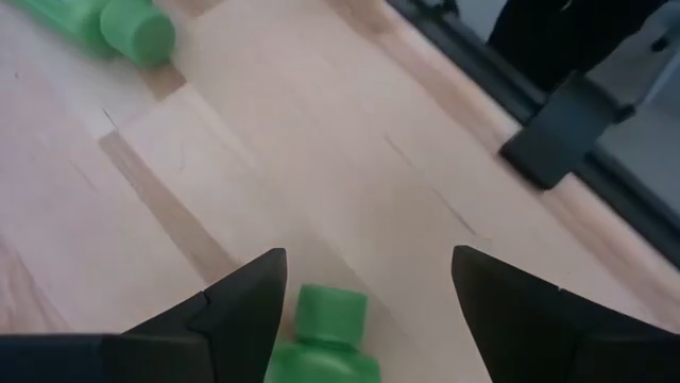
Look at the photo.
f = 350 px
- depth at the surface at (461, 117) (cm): 15.5
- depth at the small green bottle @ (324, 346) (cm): 11.2
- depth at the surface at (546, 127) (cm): 15.4
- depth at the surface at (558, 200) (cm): 14.8
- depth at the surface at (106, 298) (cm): 12.3
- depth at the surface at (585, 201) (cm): 14.9
